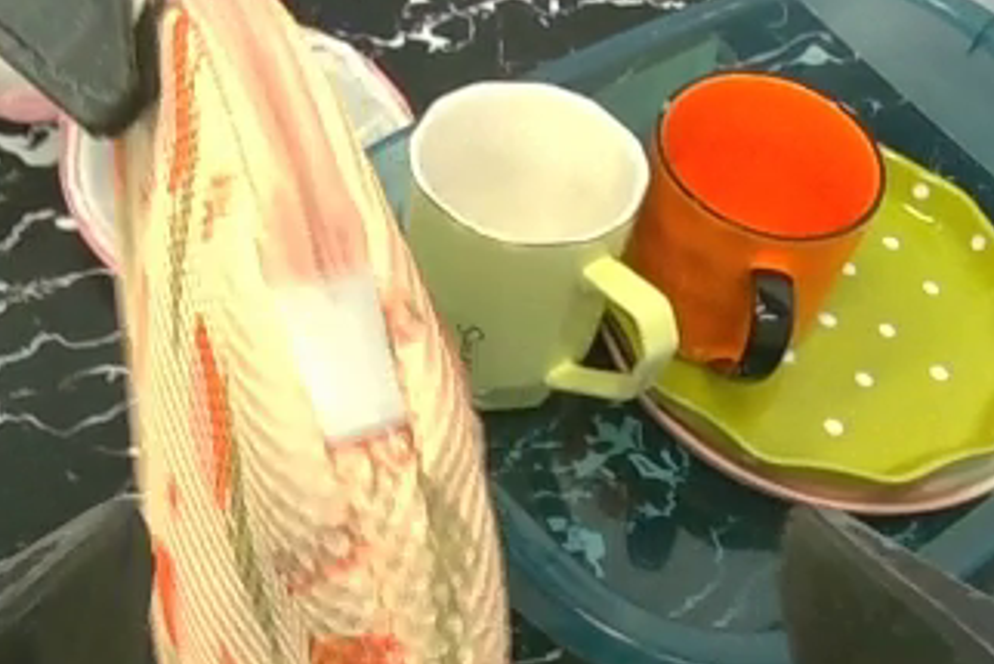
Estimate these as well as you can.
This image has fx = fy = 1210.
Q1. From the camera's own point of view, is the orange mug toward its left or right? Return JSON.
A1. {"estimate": "right"}

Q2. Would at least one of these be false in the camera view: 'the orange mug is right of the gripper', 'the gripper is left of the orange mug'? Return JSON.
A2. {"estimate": "no"}

